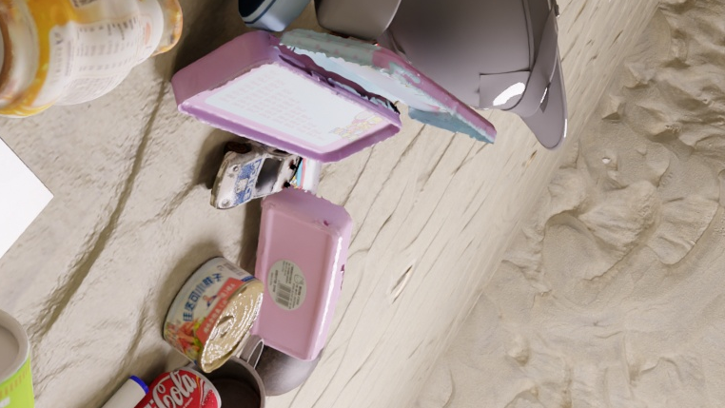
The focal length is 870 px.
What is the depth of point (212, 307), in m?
0.691
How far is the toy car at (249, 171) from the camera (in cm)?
65.0
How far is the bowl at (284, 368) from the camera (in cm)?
94.8
